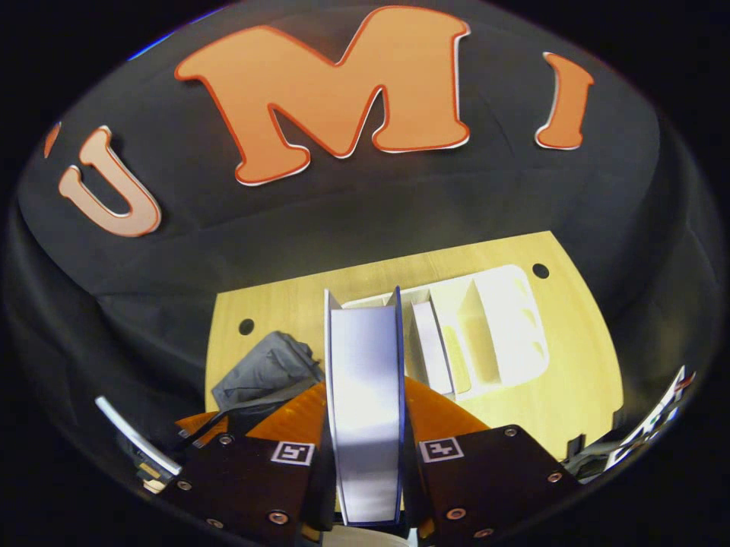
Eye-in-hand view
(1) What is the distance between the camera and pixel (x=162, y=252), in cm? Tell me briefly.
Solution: Roughly 40.2 centimeters.
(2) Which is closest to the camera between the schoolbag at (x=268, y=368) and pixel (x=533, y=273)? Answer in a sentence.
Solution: The schoolbag at (x=268, y=368) sits closer.
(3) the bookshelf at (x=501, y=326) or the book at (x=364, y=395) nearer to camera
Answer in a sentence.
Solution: The book is the nearer one.
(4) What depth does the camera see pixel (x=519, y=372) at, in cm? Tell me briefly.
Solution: Looks like 32.4 centimeters.
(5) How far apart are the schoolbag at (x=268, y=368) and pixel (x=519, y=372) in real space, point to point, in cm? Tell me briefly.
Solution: Around 50.7 centimeters.
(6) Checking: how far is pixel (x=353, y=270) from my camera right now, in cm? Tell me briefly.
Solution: Around 67.5 centimeters.
